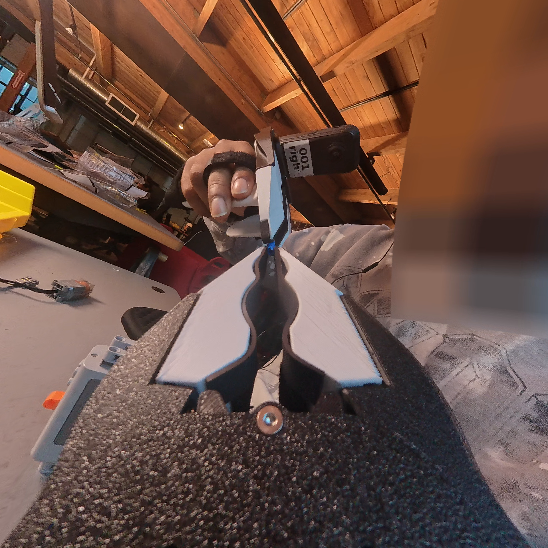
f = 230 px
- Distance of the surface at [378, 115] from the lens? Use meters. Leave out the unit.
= 3.12
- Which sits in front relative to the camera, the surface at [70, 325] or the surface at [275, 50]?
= surface at [70, 325]
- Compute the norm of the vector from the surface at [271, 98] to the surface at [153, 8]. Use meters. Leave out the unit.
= 1.65
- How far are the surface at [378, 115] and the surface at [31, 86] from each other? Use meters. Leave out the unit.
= 7.18
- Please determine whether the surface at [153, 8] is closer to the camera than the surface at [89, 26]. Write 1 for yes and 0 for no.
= 1
